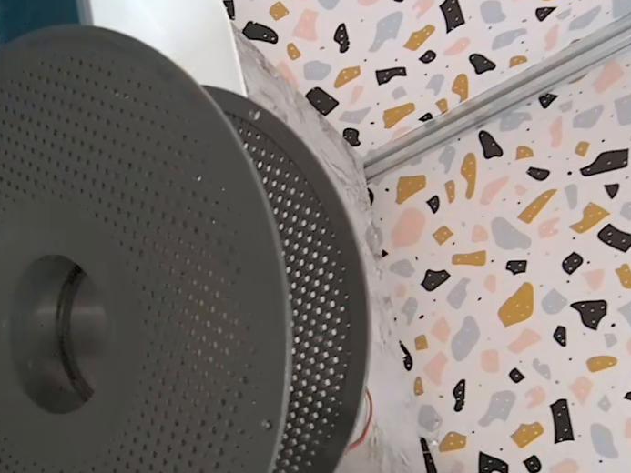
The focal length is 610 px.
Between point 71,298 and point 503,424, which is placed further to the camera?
point 503,424

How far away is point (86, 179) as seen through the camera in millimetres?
213

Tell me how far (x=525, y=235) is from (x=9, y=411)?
0.793m

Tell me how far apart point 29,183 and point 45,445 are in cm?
9.0

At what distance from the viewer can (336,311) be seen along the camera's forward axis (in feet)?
0.771

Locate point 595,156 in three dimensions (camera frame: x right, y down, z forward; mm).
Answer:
(377, -90, 888)

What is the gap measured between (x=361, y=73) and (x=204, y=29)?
35.9cm

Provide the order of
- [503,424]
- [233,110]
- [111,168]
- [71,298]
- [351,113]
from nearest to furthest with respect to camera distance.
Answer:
1. [111,168]
2. [71,298]
3. [233,110]
4. [503,424]
5. [351,113]

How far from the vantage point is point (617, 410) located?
773 millimetres

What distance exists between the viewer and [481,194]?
94.8 centimetres

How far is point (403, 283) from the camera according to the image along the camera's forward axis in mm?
959

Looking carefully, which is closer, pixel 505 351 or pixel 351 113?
pixel 505 351

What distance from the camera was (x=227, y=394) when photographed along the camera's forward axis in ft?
0.595

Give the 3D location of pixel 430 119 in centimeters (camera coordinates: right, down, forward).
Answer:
(17.0, -15.3, 98.9)

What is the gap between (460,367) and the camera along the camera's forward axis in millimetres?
879

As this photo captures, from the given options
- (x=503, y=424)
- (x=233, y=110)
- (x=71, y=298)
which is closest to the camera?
(x=71, y=298)

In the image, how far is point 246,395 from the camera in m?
0.179

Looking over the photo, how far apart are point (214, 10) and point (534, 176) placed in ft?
1.800

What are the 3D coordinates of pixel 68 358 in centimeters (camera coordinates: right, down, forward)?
(-10.2, 4.8, 24.4)

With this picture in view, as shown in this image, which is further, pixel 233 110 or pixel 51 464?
pixel 233 110

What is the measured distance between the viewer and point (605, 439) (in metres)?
0.768

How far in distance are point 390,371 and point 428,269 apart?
21.6cm

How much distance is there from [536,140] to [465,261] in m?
0.185
